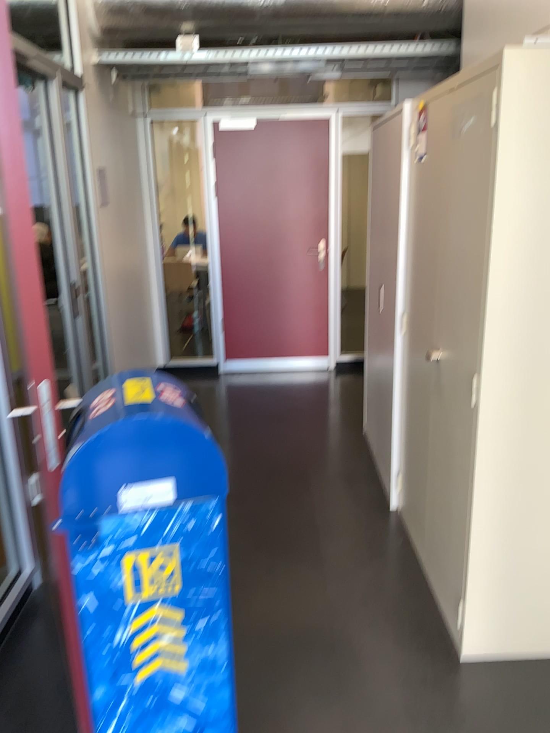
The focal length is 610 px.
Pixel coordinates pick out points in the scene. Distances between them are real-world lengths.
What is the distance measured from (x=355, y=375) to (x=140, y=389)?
2647mm

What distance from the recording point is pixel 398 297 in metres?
2.69

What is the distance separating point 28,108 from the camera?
283 centimetres

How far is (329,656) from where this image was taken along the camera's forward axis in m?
2.12

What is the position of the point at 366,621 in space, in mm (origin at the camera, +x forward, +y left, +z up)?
(2295, -349, -989)

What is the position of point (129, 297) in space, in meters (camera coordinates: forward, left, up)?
(4.13, 0.98, 0.41)

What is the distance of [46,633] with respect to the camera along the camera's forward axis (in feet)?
7.41

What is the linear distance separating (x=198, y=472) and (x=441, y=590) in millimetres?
1208

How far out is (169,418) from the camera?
1414mm

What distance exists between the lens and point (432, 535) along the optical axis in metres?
2.22

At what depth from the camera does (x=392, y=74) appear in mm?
3787

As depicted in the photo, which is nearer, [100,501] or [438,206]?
[100,501]

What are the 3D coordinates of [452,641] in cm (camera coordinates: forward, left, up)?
(207, -61, -96)

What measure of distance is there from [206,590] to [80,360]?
6.95 ft

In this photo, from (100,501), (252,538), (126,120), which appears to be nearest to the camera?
(100,501)

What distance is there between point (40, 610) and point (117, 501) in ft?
4.50

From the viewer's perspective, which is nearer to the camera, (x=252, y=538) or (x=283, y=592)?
(x=283, y=592)

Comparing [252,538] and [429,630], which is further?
[252,538]

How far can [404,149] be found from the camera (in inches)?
99.1

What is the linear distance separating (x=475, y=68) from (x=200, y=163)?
2.41 metres

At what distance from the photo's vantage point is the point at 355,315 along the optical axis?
441 centimetres

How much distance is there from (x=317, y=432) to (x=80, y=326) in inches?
67.6

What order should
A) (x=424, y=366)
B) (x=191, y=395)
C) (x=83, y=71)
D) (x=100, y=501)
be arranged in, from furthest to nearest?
(x=191, y=395) → (x=83, y=71) → (x=424, y=366) → (x=100, y=501)
